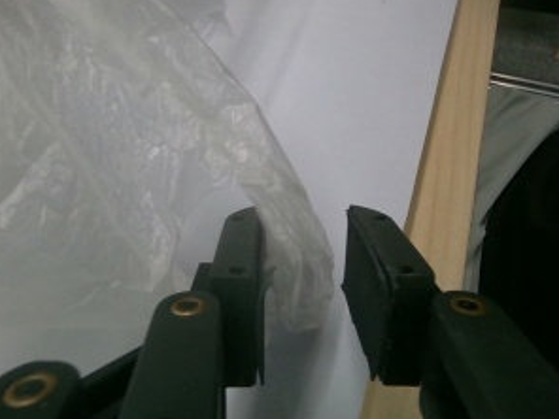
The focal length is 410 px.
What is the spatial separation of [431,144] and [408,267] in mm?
117

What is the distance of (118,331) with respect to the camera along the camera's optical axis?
137 millimetres

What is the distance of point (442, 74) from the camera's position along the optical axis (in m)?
0.206

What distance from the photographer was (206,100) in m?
0.135

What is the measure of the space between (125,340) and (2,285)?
46mm

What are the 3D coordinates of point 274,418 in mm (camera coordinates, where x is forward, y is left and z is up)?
(121, 1, -62)

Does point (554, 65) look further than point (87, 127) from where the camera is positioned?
Yes

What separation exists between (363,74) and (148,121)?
10.0 centimetres

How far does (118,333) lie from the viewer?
136 mm

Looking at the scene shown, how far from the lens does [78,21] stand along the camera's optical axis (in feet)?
0.515

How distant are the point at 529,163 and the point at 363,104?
16.5 cm

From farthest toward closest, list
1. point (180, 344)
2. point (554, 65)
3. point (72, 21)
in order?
point (554, 65), point (72, 21), point (180, 344)

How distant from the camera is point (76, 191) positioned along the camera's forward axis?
0.476ft

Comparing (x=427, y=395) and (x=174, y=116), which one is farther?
(x=174, y=116)

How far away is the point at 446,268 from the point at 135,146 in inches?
4.70

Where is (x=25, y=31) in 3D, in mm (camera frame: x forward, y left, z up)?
(159, 100, 71)

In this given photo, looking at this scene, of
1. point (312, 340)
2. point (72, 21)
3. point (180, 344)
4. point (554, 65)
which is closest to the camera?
point (180, 344)

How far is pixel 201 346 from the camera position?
6.0 cm

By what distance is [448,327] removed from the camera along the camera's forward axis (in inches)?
2.55

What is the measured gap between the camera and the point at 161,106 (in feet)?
0.460

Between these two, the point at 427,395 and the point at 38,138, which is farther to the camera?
the point at 38,138

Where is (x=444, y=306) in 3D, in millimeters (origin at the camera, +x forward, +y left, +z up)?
(70, -28, -16)

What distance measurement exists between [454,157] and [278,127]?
0.077 meters
